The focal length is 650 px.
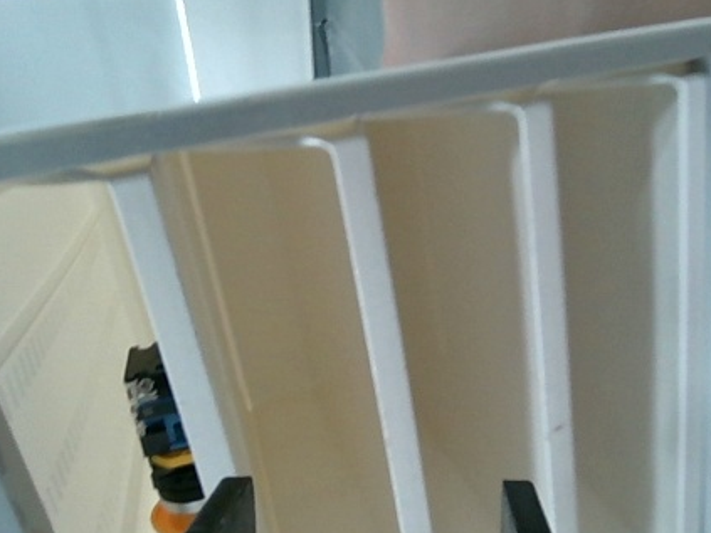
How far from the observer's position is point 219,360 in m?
0.226

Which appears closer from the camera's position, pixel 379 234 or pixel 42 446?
pixel 379 234

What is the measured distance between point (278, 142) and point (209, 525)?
0.113m

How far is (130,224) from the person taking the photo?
7.84 inches

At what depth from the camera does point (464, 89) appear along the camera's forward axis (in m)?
0.206

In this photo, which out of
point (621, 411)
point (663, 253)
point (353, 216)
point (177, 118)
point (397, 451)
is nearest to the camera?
point (177, 118)

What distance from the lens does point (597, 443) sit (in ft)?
1.049

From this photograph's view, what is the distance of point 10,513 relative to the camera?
22.1 centimetres

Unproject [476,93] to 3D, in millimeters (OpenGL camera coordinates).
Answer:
(39, 55, -207)

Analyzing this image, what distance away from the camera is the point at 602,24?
31.9cm

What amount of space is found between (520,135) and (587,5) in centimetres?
14.9

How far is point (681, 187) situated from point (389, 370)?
13.6 centimetres

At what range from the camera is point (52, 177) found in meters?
0.191

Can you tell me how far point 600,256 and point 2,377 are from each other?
240 mm

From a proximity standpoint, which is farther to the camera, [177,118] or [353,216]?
[353,216]

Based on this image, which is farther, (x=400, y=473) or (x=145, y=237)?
(x=400, y=473)

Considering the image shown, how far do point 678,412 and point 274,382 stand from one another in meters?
0.367

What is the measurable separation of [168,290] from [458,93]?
0.109m

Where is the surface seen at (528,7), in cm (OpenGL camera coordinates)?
(10.4, 15.5, -38.5)

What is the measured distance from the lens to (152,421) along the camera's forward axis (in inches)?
10.09

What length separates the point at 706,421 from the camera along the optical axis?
0.273m

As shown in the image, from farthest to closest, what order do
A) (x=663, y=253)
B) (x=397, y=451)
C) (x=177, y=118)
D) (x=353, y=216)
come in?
1. (x=663, y=253)
2. (x=397, y=451)
3. (x=353, y=216)
4. (x=177, y=118)

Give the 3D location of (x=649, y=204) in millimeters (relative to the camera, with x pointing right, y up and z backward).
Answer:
(122, 26, -261)
